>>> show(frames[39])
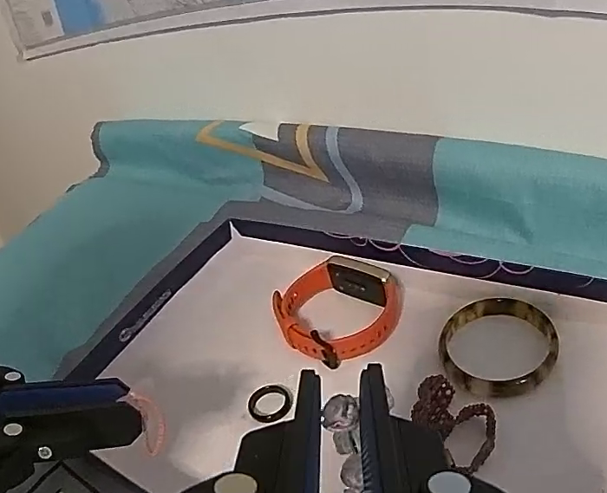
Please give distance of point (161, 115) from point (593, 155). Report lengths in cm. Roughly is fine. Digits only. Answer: 43
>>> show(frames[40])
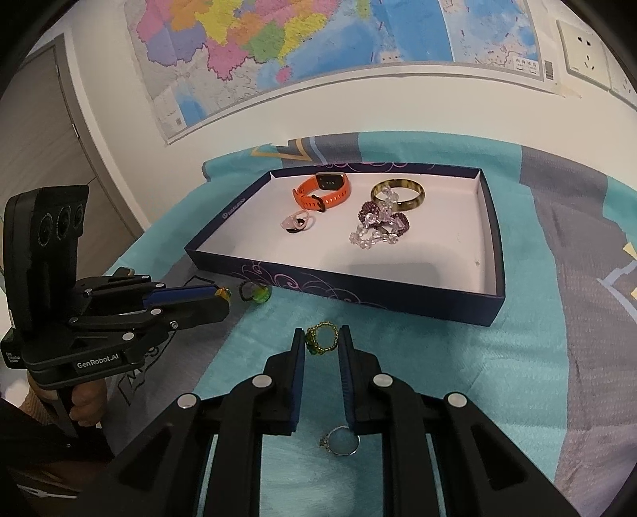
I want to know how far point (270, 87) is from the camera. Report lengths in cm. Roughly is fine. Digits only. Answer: 35
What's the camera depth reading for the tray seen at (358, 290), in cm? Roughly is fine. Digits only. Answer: 16
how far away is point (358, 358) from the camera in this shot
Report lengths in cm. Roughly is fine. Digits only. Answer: 9
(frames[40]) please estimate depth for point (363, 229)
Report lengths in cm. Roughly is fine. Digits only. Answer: 23
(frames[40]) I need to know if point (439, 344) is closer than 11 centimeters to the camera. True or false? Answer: false
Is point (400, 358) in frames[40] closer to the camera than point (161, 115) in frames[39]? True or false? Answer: true
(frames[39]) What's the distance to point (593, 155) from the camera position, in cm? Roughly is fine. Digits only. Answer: 30
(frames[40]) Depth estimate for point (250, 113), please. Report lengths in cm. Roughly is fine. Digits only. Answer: 41
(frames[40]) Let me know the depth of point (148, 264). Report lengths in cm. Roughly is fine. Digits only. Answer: 32
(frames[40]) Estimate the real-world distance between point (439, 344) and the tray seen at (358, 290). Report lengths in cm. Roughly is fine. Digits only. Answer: 6
